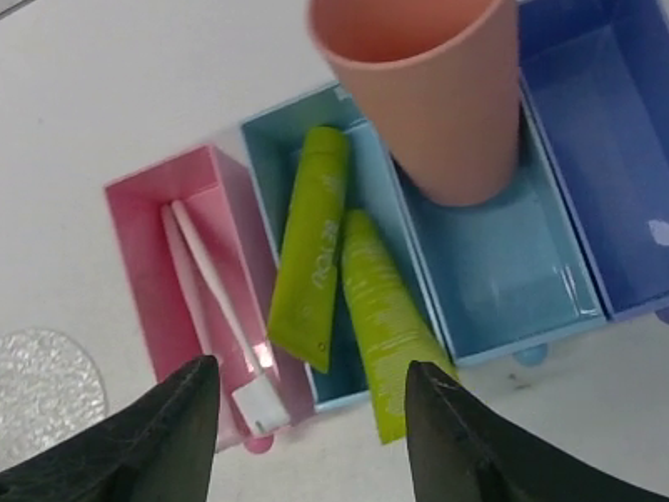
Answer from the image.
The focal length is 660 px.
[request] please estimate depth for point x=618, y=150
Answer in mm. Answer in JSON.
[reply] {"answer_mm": 384}
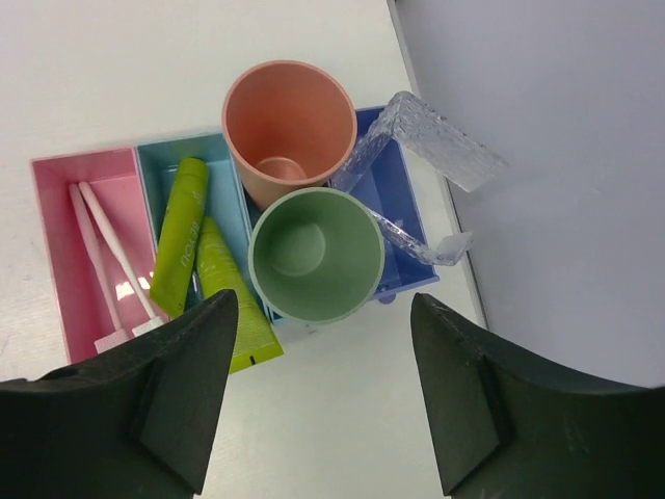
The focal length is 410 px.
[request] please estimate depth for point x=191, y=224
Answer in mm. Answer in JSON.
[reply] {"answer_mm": 335}
